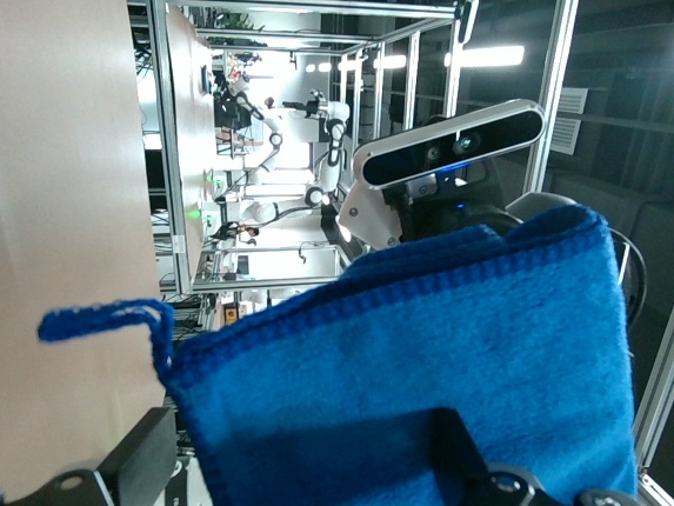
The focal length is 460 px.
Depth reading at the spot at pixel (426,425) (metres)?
Roughly 0.141 m.
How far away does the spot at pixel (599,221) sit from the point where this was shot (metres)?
Around 0.141 m.
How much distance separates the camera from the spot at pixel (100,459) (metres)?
It's roughly 0.707 m from the lens.
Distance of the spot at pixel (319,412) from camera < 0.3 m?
yes
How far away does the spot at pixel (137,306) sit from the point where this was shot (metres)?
Roughly 0.119 m.
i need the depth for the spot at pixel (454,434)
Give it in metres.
It's roughly 0.131 m from the lens.
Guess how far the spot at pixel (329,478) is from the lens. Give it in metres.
The spot at pixel (329,478) sits about 0.137 m away.
